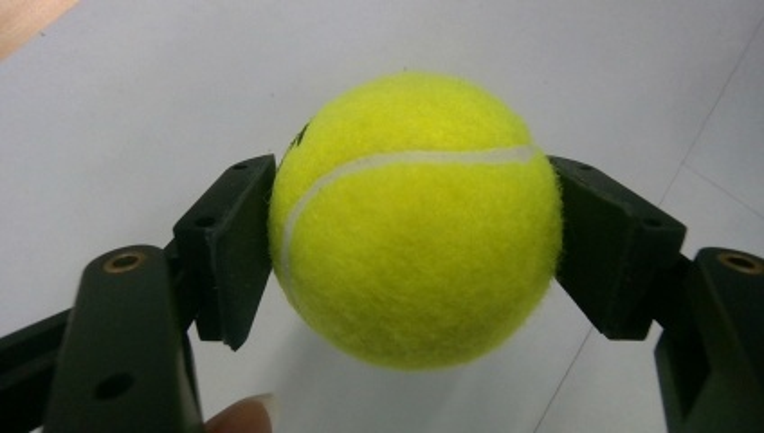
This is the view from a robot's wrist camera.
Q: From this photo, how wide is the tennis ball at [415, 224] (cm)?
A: approx. 5.8 centimeters
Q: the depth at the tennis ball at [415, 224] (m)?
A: approx. 0.066 meters
